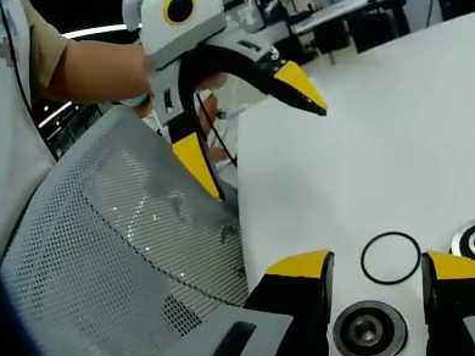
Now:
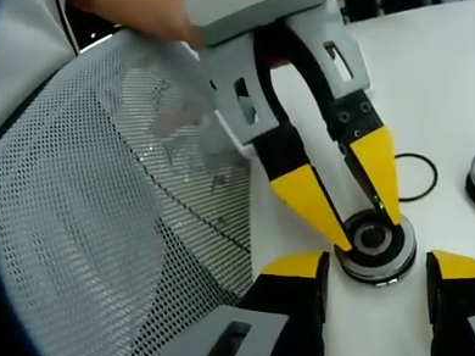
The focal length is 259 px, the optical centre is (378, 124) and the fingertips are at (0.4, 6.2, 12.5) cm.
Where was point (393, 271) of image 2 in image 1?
out of view
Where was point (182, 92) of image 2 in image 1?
[161, 172]
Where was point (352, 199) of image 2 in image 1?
[343, 288]
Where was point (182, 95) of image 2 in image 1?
[161, 175]
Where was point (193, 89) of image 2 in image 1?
[171, 173]
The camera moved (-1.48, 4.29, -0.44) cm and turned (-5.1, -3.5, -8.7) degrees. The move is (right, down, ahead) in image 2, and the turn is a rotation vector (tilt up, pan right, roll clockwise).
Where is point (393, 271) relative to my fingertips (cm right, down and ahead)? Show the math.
Same point in image 1: out of view, so can't triangulate
Estimated depth ≈ 10.8 cm
Right of the camera ≈ 0.7 cm
Down from the camera ≈ 6.9 cm
From the fingertips = (right, down, depth) − fingertips = (0.7, 6.9, 10.8) − (0.4, 6.2, 12.5) = (0.3, 0.7, -1.7) cm
Between the fingers? yes
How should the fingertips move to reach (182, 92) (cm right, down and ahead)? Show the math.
Same point in image 1: (161, 172)
Lens distortion: too large to triangulate
Estimated depth ≈ 20.2 cm
Right of the camera ≈ -19.6 cm
Down from the camera ≈ -3.2 cm
From the fingertips = (right, down, depth) − fingertips = (-19.6, -3.2, 20.2) − (0.4, 6.2, 12.5) = (-20.0, -9.4, 7.7) cm
Between the fingers? no
